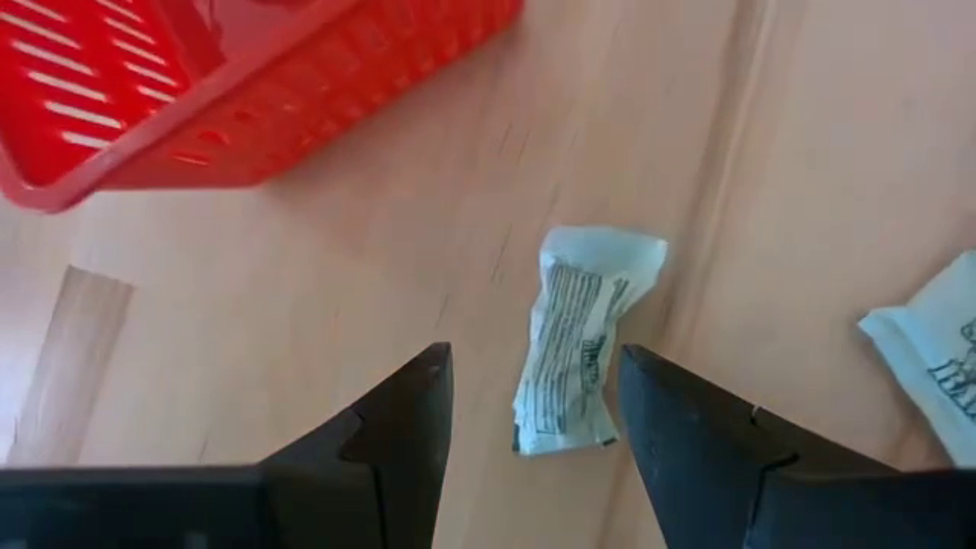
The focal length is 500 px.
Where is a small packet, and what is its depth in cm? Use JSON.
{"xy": [601, 261], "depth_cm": 12.2}
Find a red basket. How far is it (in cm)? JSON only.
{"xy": [249, 99], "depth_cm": 8.2}
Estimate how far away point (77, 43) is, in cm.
10.7
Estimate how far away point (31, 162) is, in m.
0.081
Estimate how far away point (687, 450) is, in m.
0.076
